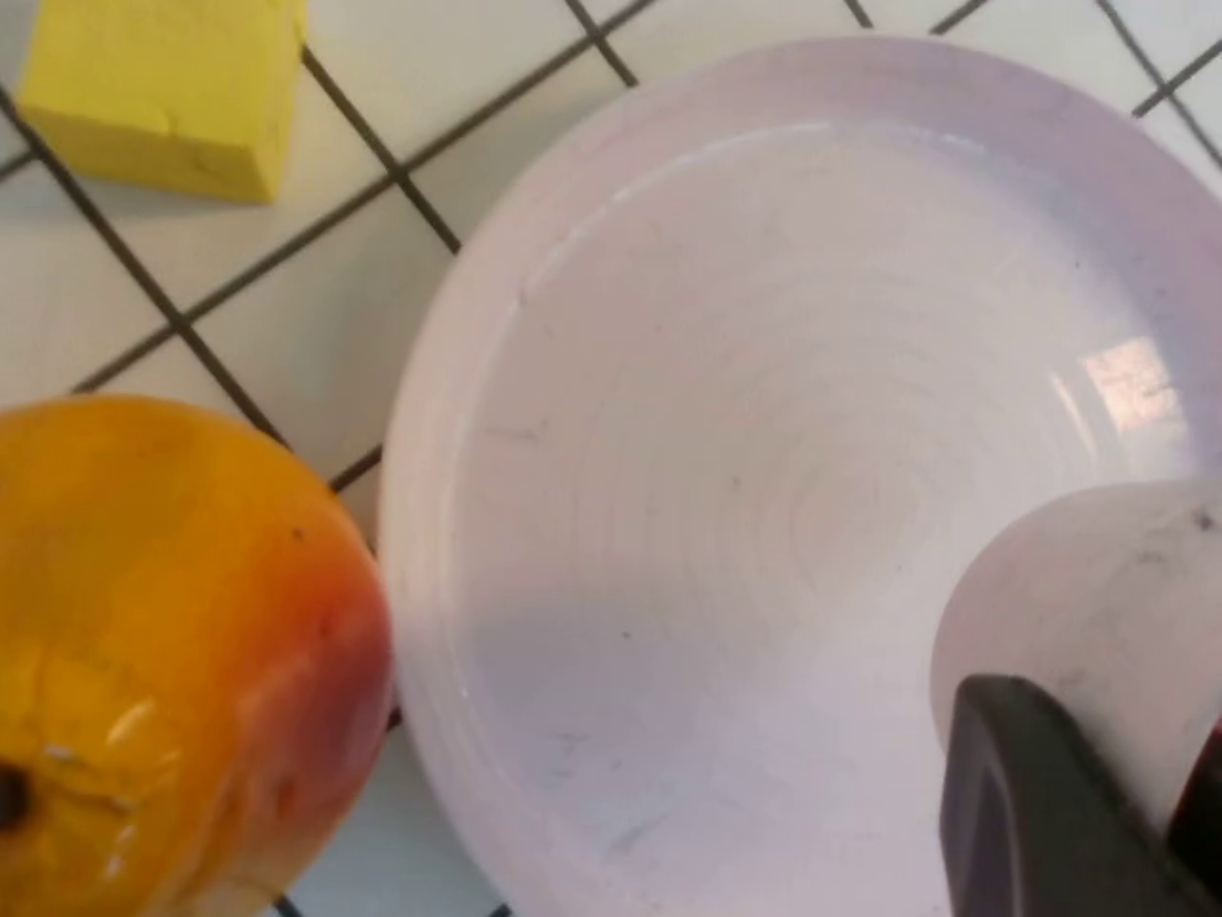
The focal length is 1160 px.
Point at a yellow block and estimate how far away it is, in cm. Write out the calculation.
Position in the image: (165, 86)
Opposite edges: (27, 62), (292, 105)
Size in the image = sqrt((292 - 27)**2 + (105 - 62)**2) = 268 px
True size ~ 4.6 cm
Distance from the camera = focal length * true size / size in the image = 1160 * 4.6 / 268 = 19.9 cm
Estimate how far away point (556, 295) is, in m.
0.233
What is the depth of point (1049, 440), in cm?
25.5
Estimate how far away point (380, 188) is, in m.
0.235
